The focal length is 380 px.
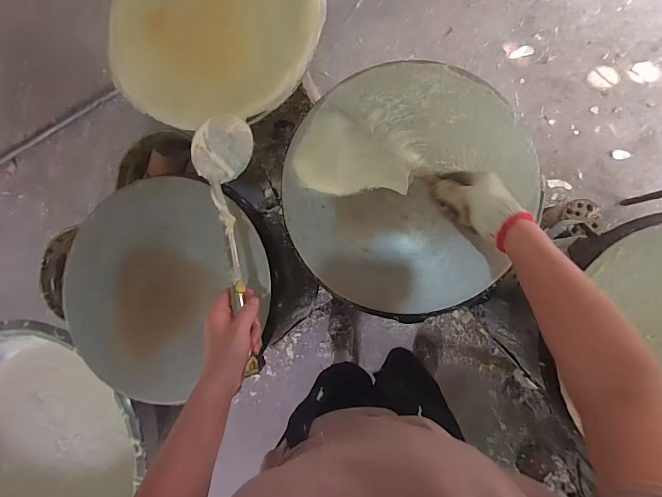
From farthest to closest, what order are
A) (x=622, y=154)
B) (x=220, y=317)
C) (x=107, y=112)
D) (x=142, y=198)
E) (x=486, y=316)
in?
(x=107, y=112)
(x=622, y=154)
(x=486, y=316)
(x=142, y=198)
(x=220, y=317)

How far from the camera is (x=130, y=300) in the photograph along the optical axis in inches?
25.41

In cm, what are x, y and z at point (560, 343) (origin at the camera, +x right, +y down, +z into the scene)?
(23.3, 9.6, 38.7)

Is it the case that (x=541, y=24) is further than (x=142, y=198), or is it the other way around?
(x=541, y=24)

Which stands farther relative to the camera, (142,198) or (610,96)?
(610,96)

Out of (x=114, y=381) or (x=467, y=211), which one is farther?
(x=114, y=381)

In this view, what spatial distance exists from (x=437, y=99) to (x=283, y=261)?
0.422m

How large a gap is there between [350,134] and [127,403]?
653 millimetres

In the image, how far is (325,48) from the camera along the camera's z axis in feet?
4.623

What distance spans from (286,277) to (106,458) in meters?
0.626

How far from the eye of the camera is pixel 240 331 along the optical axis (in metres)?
0.445

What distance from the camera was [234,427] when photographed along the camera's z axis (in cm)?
143.7

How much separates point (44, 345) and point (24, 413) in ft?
0.528

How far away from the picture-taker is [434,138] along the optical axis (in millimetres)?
585

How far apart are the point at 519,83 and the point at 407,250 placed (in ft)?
3.595

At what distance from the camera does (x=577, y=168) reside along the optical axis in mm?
1304

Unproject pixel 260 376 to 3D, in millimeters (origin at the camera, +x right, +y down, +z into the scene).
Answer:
(-267, 488, 1455)

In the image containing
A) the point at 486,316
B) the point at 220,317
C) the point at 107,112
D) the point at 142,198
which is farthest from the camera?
the point at 107,112

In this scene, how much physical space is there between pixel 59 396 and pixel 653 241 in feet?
3.917

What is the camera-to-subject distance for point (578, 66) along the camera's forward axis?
4.339 feet

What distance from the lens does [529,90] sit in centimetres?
134.3

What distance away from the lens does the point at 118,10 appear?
655 mm

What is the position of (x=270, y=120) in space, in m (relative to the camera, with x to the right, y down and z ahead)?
(-0.150, -0.317, 0.945)
